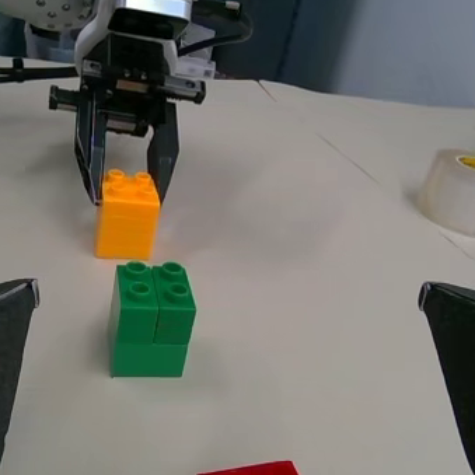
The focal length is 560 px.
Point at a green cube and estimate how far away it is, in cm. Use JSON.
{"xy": [170, 276], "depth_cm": 23.7}
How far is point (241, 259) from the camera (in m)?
0.338
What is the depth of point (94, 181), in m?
0.329
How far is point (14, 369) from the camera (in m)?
0.090
